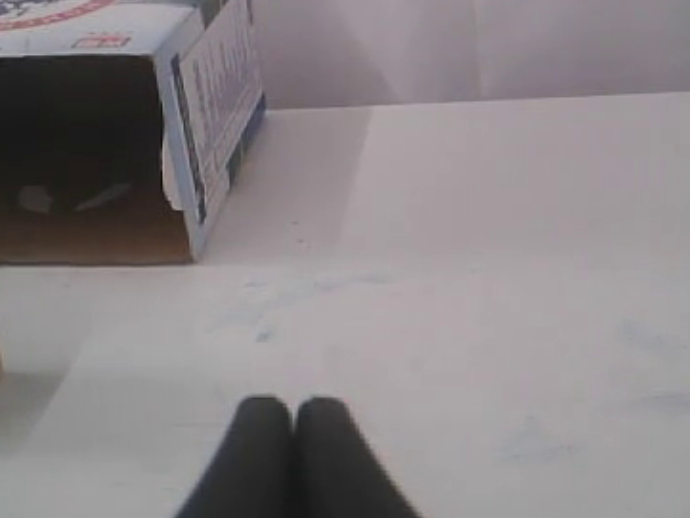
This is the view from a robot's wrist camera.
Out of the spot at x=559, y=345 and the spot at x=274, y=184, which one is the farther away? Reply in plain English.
Of the spot at x=559, y=345 and the spot at x=274, y=184, the more distant from the viewpoint is the spot at x=274, y=184.
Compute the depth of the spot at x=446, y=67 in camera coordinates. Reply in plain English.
The depth of the spot at x=446, y=67 is 69.3 cm.
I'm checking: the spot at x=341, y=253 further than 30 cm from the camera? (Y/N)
Y
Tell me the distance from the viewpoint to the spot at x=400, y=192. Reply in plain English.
The distance between the camera and the spot at x=400, y=192 comes out to 56.9 cm.
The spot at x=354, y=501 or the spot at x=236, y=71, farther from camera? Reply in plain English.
From the camera's viewpoint, the farther of the spot at x=354, y=501 and the spot at x=236, y=71 is the spot at x=236, y=71.
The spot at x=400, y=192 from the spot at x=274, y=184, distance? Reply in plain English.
The estimated distance from the spot at x=274, y=184 to the spot at x=400, y=192 is 8.0 cm.
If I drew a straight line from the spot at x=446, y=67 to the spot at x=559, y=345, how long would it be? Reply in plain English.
Measured point to point, the spot at x=446, y=67 and the spot at x=559, y=345 are 32.1 cm apart.
